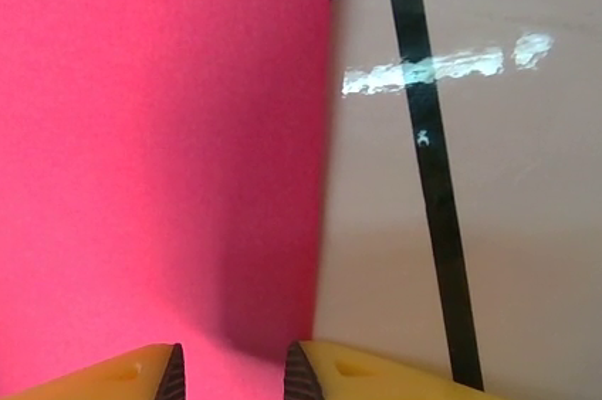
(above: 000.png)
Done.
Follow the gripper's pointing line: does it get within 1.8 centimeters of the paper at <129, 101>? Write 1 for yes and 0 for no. 0
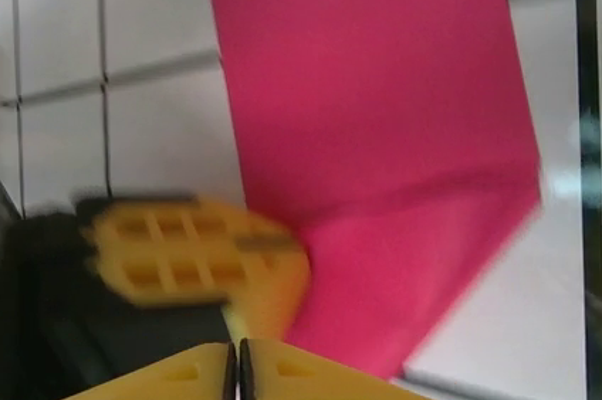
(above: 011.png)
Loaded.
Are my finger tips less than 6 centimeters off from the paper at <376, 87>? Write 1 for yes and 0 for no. 0
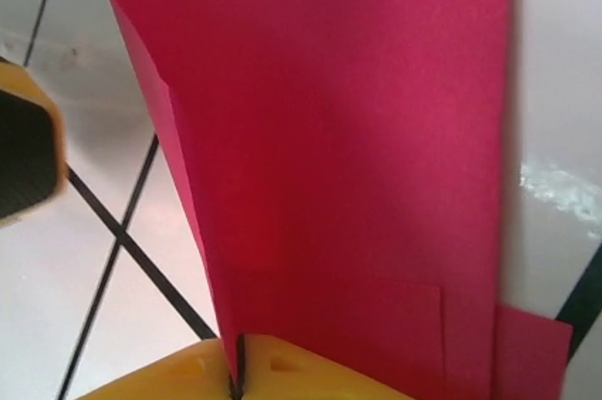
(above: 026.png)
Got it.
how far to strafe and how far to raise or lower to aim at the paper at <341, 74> 1.8 centimeters to the right and 4.2 centimeters up, roughly.
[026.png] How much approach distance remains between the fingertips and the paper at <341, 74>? Roughly 3.0 centimeters ahead of the tips.
